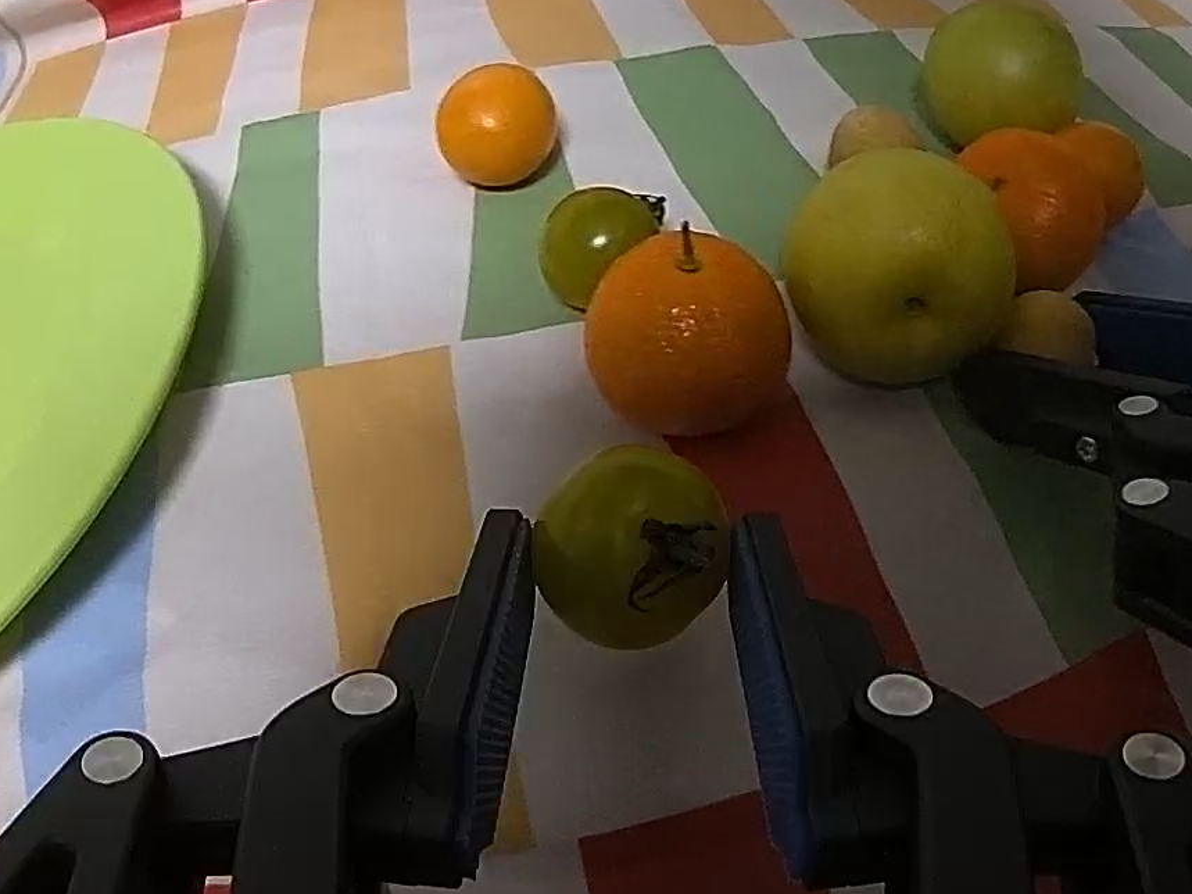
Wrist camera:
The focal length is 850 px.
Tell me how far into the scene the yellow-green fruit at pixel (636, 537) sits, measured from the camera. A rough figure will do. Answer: about 11 centimetres
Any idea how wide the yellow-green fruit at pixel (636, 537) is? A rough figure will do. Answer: about 3 centimetres
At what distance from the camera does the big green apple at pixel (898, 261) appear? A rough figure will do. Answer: about 16 centimetres
